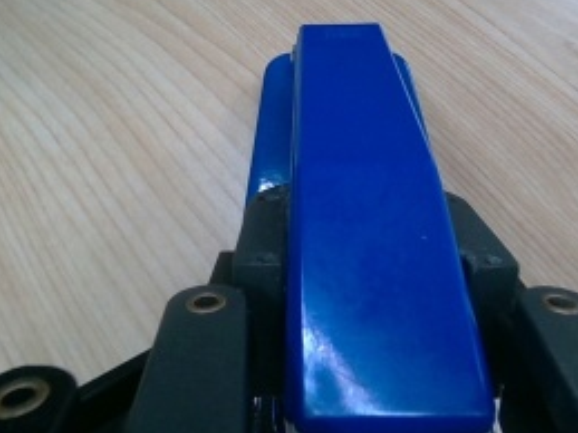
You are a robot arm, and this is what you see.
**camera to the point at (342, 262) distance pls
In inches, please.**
Maybe 2.9 inches.

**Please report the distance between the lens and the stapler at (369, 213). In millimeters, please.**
Looks like 80 millimeters.

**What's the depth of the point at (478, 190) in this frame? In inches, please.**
It's about 5.6 inches away.

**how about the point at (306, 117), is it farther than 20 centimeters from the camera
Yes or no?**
No

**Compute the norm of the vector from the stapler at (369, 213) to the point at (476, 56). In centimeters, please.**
~12.3 centimeters

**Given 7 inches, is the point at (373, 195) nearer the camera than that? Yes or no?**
Yes

